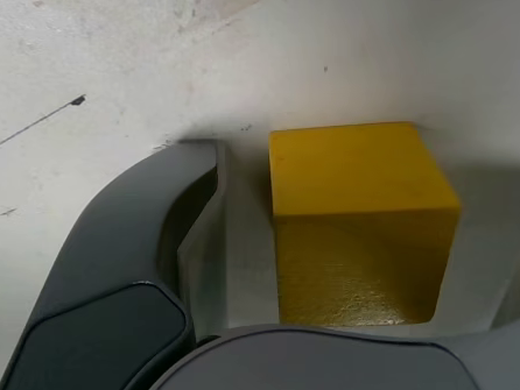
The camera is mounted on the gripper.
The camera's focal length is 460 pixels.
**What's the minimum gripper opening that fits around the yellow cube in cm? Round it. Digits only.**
4

